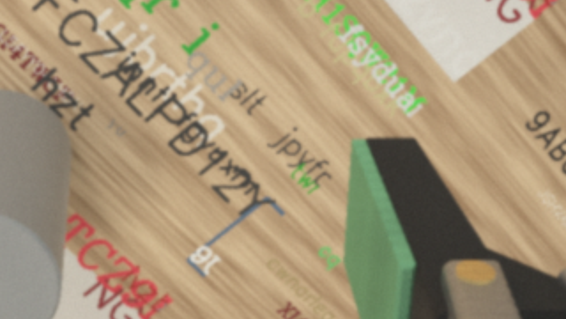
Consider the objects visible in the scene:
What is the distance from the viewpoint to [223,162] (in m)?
0.34

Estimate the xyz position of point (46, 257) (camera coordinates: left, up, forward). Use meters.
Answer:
(0.059, -0.024, 0.253)

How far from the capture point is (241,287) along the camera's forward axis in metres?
0.36

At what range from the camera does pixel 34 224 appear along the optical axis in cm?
25.4

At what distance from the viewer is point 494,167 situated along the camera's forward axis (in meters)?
0.35

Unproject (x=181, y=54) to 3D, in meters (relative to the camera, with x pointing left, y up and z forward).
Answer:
(0.031, 0.032, 0.316)

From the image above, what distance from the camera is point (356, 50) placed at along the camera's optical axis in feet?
1.06

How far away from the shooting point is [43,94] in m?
0.32

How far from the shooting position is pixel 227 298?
35.9 centimetres

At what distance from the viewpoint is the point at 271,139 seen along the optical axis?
334 millimetres

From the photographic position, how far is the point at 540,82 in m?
0.34
